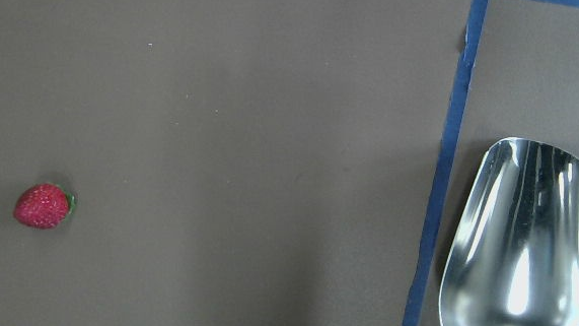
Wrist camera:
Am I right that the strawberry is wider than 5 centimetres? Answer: no
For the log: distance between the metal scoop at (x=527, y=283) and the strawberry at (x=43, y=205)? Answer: 32 centimetres
